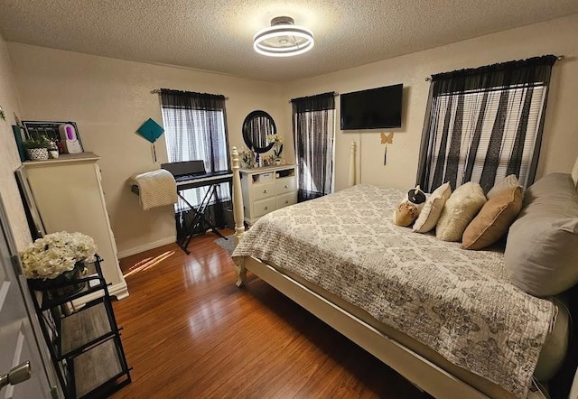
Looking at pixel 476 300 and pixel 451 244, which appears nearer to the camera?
pixel 476 300

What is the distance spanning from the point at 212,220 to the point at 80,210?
1.98 metres

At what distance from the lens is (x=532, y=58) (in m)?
2.20

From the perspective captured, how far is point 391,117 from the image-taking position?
317cm

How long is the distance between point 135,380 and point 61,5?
2.44 meters

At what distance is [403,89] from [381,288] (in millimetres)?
2640

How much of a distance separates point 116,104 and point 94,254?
2.15 m

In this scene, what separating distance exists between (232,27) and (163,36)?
660mm

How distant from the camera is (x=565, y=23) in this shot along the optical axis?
207 cm

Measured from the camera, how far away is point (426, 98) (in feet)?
9.57

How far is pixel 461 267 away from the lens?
136cm

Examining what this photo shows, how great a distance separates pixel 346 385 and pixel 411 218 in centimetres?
123

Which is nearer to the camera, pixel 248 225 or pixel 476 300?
pixel 476 300

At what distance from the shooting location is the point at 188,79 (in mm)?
3375

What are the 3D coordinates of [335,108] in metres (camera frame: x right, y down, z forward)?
(0.70, -1.36, 3.80)

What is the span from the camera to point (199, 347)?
1784mm

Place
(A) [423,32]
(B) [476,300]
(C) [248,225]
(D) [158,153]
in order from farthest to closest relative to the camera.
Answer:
(C) [248,225]
(D) [158,153]
(A) [423,32]
(B) [476,300]

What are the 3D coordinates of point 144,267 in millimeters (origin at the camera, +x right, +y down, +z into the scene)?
(-1640, 776, 2881)

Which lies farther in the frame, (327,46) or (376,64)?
(376,64)

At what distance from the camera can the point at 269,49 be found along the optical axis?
7.07 feet

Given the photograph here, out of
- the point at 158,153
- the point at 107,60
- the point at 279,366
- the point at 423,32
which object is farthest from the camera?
the point at 158,153

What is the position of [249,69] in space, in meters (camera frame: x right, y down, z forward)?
(-0.54, -1.78, 3.47)

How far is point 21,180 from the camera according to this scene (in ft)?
5.29
